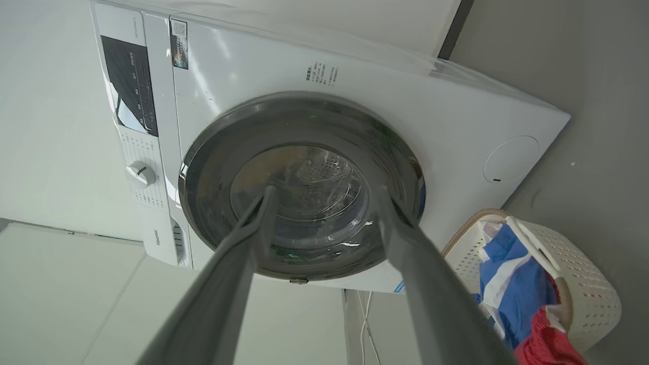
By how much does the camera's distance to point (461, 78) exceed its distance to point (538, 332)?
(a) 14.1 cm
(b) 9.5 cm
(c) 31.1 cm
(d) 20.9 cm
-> a
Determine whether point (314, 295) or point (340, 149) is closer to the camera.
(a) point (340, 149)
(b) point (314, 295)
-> a
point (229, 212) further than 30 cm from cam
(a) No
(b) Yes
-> b
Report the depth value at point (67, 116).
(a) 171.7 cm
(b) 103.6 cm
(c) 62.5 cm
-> b
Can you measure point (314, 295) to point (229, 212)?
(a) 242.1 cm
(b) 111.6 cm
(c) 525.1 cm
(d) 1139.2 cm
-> b
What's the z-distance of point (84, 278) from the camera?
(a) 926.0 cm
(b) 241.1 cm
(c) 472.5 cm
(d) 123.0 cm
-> d
